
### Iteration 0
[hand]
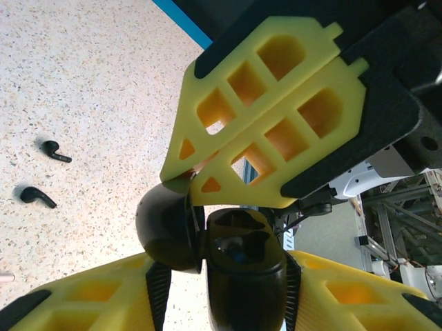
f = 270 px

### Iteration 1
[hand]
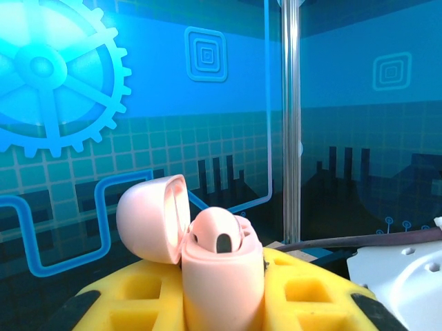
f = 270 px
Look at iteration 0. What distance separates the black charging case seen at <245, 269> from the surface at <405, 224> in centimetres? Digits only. 398.5
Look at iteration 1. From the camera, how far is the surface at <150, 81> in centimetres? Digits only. 54.0
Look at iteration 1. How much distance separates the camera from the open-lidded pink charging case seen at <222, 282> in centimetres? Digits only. 5.9
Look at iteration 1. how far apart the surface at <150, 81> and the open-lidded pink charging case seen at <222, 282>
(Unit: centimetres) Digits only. 53.9
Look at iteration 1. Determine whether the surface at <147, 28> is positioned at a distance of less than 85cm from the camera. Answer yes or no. Yes.
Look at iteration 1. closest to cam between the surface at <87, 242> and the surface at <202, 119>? surface at <87, 242>
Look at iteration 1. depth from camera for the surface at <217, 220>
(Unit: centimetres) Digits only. 6.5
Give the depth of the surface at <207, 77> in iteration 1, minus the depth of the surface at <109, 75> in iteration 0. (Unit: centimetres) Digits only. 24.8
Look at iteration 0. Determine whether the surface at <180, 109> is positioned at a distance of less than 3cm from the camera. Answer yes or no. No.
